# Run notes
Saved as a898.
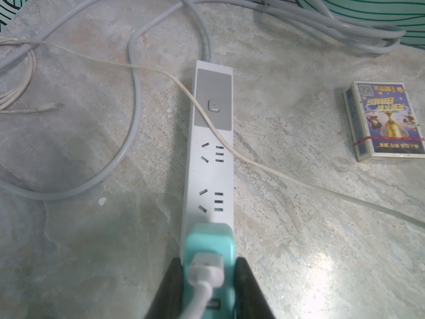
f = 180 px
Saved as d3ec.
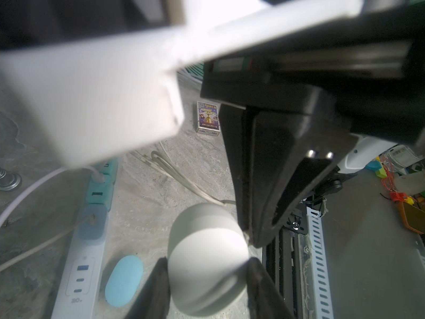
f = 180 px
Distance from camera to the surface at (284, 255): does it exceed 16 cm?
yes
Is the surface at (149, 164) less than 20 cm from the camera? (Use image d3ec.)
no
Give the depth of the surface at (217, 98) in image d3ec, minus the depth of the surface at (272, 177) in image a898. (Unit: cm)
-10.6
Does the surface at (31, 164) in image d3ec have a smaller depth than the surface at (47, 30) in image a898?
no
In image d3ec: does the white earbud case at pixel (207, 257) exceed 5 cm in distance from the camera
yes
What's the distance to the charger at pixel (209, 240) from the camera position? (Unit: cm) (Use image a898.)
8.8
